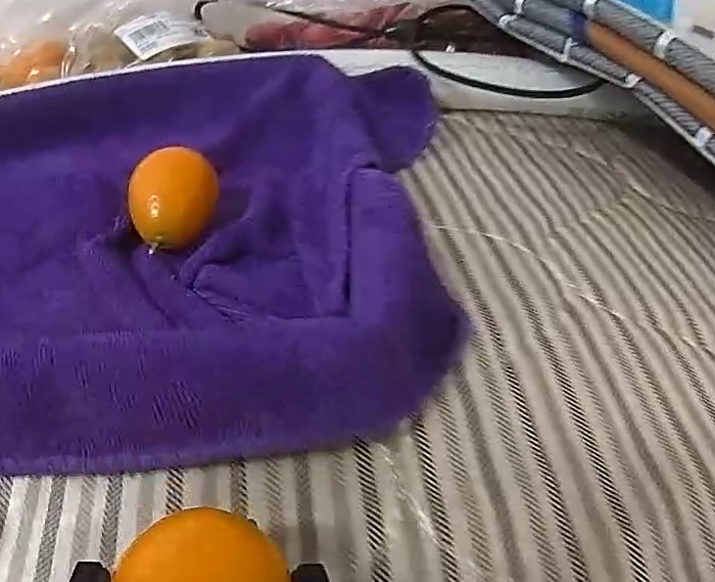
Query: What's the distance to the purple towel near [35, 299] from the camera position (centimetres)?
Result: About 19.5 cm from the camera.
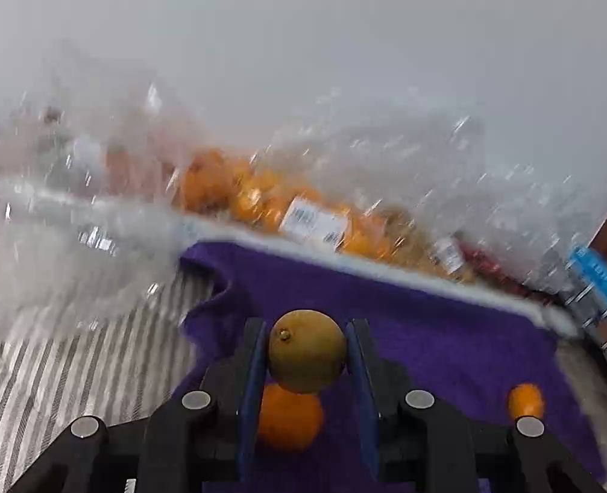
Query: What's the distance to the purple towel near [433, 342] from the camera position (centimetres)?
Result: About 30.6 cm from the camera.
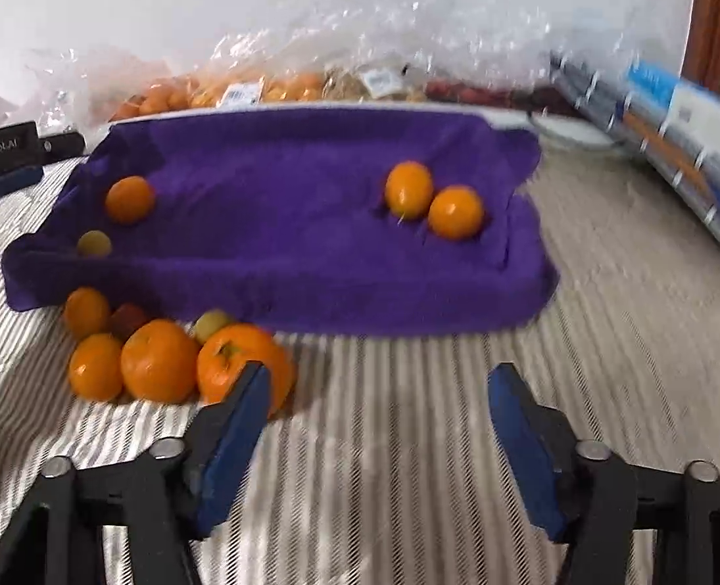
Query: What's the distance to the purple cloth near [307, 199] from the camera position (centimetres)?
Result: About 28.6 cm from the camera.
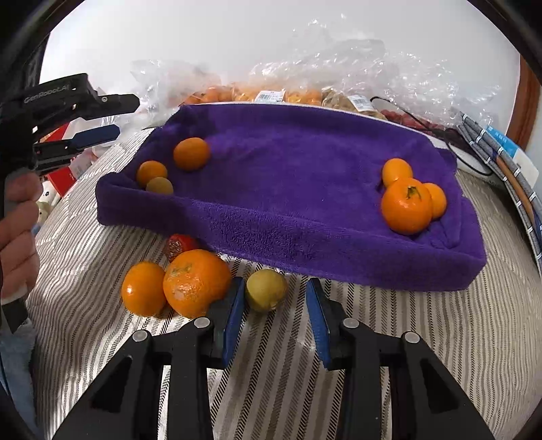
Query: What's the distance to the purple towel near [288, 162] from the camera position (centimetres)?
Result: About 20.8 cm from the camera.
